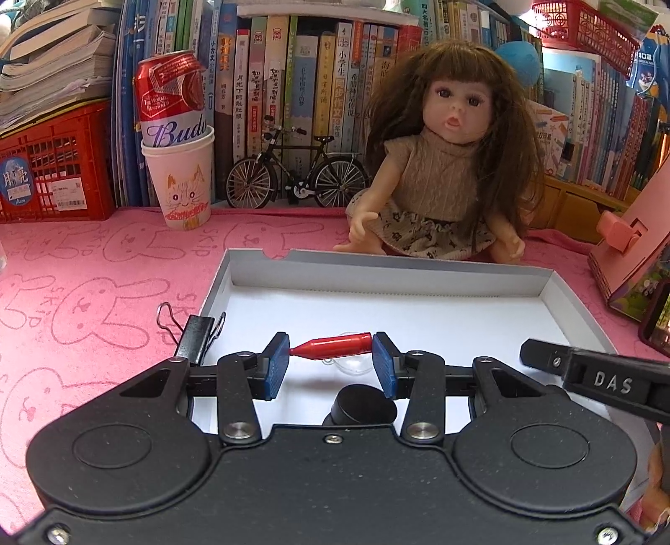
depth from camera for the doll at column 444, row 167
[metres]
Roughly 0.281 m from the viewpoint.
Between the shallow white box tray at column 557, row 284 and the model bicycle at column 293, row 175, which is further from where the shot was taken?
The model bicycle, by depth.
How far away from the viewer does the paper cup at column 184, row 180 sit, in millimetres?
The paper cup at column 184, row 180 sits about 273 mm away.
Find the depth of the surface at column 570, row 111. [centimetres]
That's 32.3 cm.
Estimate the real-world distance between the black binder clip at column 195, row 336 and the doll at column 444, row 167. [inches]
Just about 10.2 in.
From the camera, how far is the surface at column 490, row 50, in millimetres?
It's roughly 203 mm from the lens.
